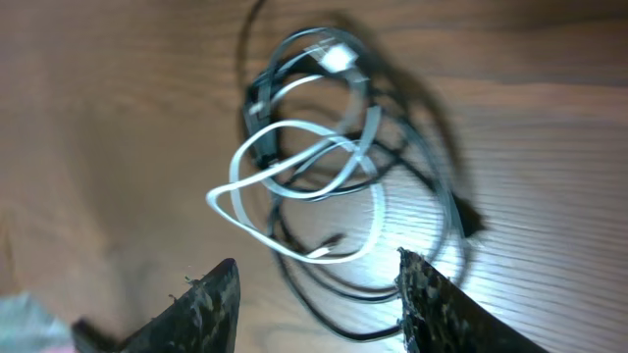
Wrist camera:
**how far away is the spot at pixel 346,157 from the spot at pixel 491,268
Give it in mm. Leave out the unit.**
113

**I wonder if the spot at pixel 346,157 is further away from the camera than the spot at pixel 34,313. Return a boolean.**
False

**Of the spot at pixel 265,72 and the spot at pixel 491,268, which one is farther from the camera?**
spot at pixel 265,72

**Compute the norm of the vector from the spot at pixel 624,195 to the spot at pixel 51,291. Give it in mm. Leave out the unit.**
889

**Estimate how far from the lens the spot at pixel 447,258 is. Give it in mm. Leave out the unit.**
201

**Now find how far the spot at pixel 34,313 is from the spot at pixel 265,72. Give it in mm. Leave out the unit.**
1024

